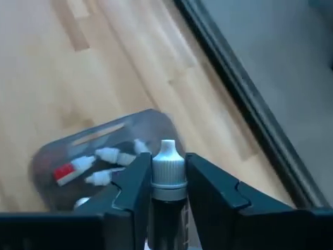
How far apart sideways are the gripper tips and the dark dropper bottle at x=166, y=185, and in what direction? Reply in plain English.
In the left-right direction, the dark dropper bottle at x=166, y=185 is displaced from the claw by 0.4 centimetres to the left.
